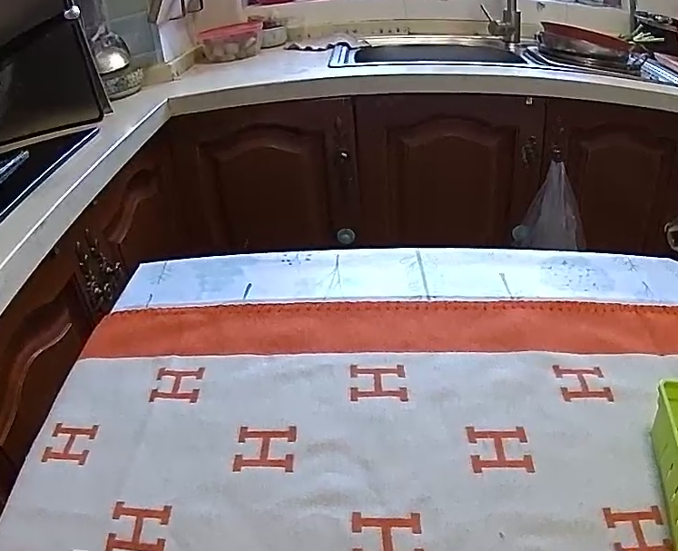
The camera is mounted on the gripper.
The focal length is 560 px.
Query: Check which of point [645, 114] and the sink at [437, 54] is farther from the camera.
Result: sink at [437, 54]
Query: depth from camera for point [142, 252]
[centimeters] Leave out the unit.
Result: 92
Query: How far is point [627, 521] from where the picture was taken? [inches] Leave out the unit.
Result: 12
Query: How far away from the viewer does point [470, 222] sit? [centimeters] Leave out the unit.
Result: 113
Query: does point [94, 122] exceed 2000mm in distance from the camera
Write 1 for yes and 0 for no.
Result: 0
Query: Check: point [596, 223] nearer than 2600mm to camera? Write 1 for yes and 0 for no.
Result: 1
